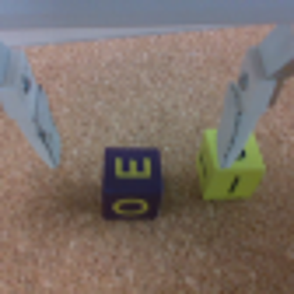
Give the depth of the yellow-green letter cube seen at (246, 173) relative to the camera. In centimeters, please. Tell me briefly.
The distance between the lens and the yellow-green letter cube seen at (246, 173) is 23.2 centimeters.

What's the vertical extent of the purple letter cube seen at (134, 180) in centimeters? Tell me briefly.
In this pose, the height of the purple letter cube seen at (134, 180) is 3.4 centimeters.

